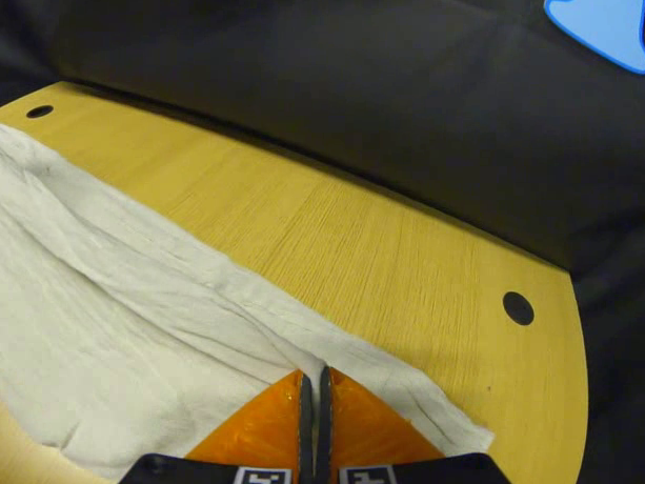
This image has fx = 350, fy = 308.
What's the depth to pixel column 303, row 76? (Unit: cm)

Roughly 35.3 centimeters from the viewpoint.

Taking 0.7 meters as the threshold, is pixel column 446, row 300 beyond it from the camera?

No.

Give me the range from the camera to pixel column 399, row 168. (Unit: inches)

It's 16.4 inches away.

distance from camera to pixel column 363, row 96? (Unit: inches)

I'd estimate 13.9 inches.

